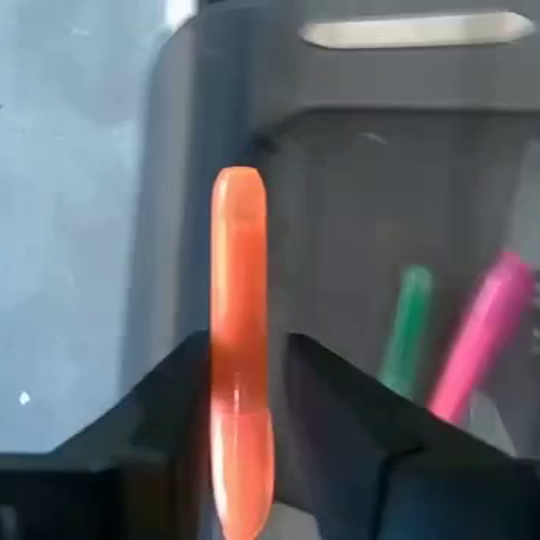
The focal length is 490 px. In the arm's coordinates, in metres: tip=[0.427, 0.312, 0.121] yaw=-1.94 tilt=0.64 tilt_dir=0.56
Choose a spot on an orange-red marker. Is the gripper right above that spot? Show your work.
Orange-red marker: at (239, 353)
Going straight down, the gripper lands at: (257, 359)
Offset right in the picture ≈ 0.002 m
Offset up in the picture ≈ 0.003 m
Picture right, in the arm's axes = (cos(yaw), sin(yaw)) = (cos(-1.94), sin(-1.94)) = (-0.361, -0.933)
Picture up, in the arm's axes = (-sin(yaw), cos(yaw)) = (0.933, -0.361)
Move = offset right · picture right + offset up · picture up = 0.002 · (-0.361, -0.933) + 0.003 · (0.933, -0.361) = (0.002, -0.003) m
Target = tip + move = (0.427, 0.312) + (0.002, -0.003) = (0.429, 0.309) m
Distance to move = √(0.002² + (-0.003)²) = 0.004 m
Lined up (within 0.02 m)? 0.004 < 0.02, so yes
